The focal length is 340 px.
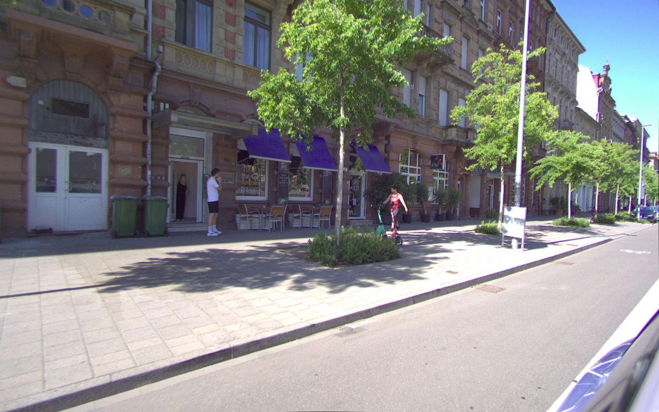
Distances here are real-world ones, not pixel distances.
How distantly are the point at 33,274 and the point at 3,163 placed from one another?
4.15m

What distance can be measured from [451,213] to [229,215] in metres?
13.9

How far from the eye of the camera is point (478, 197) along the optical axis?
2487 cm

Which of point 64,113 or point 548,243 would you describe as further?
point 548,243

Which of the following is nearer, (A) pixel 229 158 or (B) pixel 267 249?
(B) pixel 267 249

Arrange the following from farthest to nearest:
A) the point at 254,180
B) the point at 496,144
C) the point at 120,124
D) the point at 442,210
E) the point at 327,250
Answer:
the point at 442,210
the point at 496,144
the point at 254,180
the point at 120,124
the point at 327,250

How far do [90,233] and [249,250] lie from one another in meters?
4.32

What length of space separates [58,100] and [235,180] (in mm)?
5070

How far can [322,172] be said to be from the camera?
1401 cm

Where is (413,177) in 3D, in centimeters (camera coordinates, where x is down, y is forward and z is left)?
(-134, 1943, -502)

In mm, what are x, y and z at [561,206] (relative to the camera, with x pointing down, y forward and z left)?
(435, 35006, -24284)

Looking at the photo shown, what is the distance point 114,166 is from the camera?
901 centimetres

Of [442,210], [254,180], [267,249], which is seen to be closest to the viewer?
[267,249]

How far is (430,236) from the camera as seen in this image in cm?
1203

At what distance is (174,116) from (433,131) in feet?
47.0

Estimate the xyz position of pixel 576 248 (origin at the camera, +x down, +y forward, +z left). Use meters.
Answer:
(1.45, 11.13, -8.22)

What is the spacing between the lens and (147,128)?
9.52 metres

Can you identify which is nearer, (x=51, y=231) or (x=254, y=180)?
(x=51, y=231)

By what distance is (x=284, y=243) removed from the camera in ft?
29.4

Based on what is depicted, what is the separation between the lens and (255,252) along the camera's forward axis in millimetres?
7568

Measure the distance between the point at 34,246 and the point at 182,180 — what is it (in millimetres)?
5454

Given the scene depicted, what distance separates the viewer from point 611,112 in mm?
52859

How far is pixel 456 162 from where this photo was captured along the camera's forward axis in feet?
69.8
